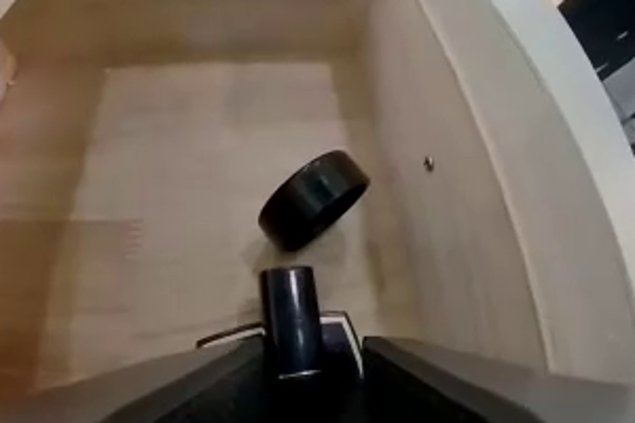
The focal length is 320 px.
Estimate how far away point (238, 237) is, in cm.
14.7
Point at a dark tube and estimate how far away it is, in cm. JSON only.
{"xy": [293, 314], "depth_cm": 9.5}
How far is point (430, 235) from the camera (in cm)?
13.3
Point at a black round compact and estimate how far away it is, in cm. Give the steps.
Position in the image: (312, 197)
Endpoints: (269, 237), (355, 162)
Size in pixels = sqrt((355 - 269)^2 + (237 - 162)^2) = 114 px
Physical size ≈ 4.7 cm
Depth = focal length * physical size / size in pixels = 320 * 4.7 / 114 = 13.2 cm
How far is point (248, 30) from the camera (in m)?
0.17
